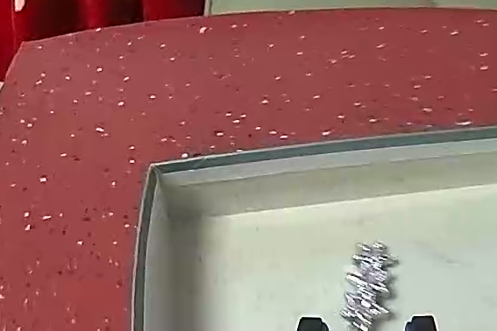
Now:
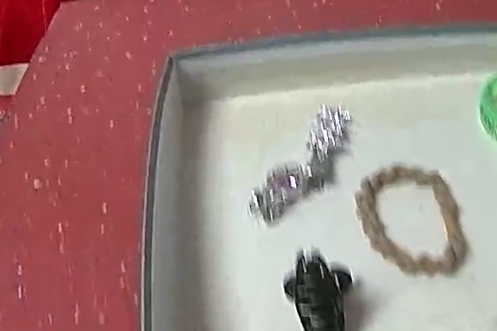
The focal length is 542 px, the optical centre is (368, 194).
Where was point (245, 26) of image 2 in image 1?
[246, 92]
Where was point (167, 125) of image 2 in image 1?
[151, 280]
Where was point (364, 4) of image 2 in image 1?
[393, 62]
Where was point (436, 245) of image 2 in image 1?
out of view
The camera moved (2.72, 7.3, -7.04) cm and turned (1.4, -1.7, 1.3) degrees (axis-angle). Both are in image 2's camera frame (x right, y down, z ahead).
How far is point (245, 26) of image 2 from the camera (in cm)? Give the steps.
In image 1: (246, 92)
Lens distortion: too large to triangulate
Depth by eye ~ 37.6 cm
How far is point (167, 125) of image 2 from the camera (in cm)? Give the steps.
In image 1: (151, 280)
Lens distortion: too large to triangulate
Depth by eye ~ 25.9 cm
